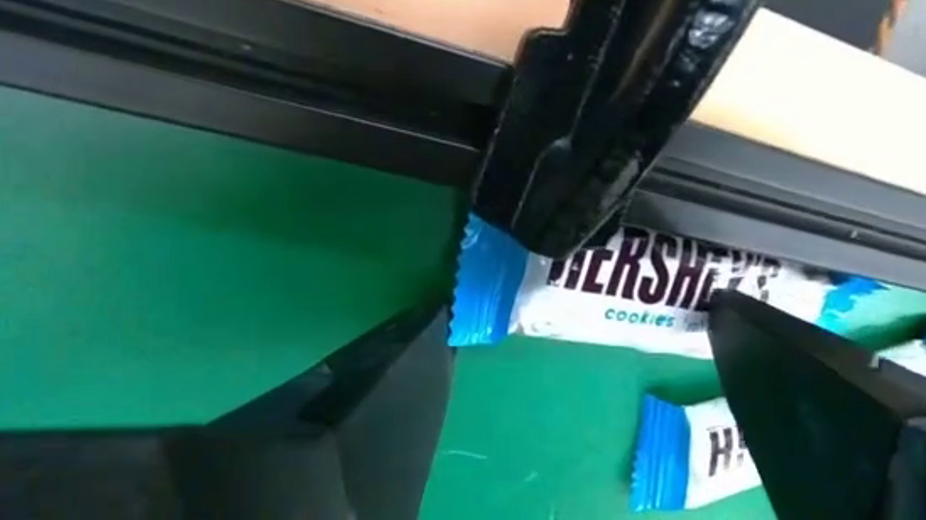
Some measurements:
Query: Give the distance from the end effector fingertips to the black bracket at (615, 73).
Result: 5.4 centimetres
